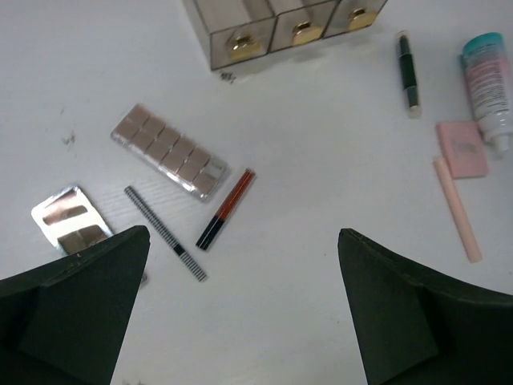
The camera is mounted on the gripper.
Q: Along the gripper's pointing direction, how far is the fingertip plane from the red-black pencil at (226, 208)?
A: Roughly 12.5 centimetres ahead of the tips.
Q: Along the approach direction, how far is the small palette at (70, 217) past the fingertips?
A: About 10.7 centimetres.
Q: How far away is the white-blue bottle from the hand's fingertips?
A: About 42.1 centimetres straight-line.
Q: find the forward offset of the dark pencil at (409, 71) from the fingertips along the tool axis
A: Estimated 30.5 centimetres.
Q: is the long brown palette at (170, 151) on the gripper's right side
(Y/N)
A: N.
Q: How far does the camera sit from the striped pencil at (164, 233)?
A: Approximately 33.5 centimetres.
